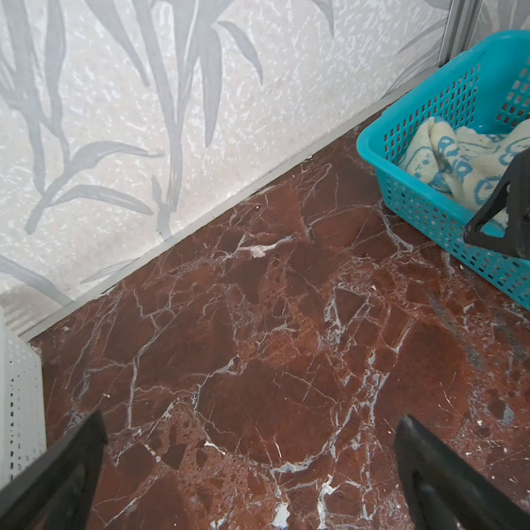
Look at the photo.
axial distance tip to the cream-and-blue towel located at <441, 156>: 10.7 inches.
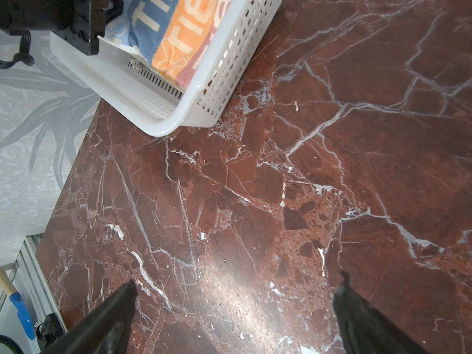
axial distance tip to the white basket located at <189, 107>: 5.1 inches.
